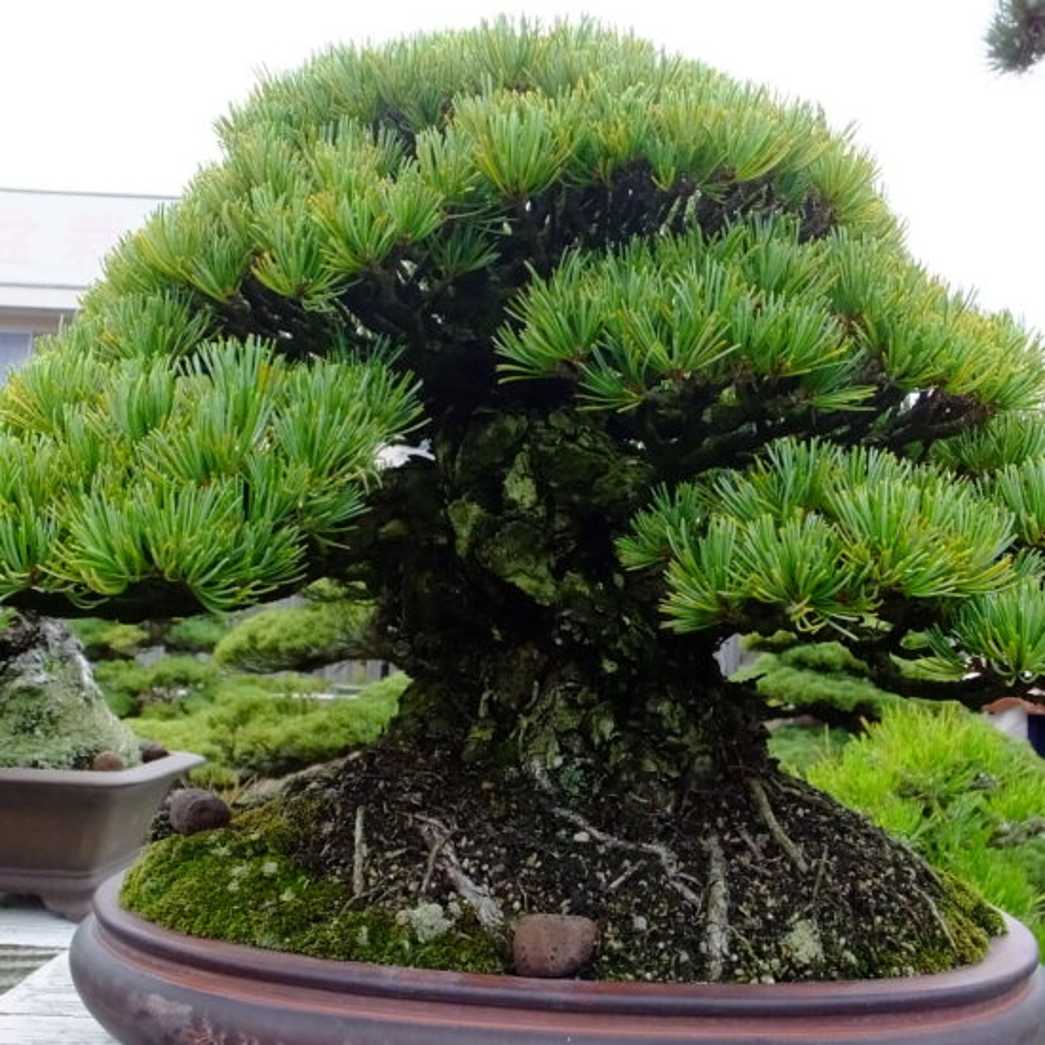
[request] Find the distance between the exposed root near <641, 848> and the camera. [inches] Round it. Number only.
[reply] 40
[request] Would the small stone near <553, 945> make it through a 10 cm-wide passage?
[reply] Yes.
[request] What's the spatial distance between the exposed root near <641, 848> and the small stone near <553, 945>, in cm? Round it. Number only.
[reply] 12
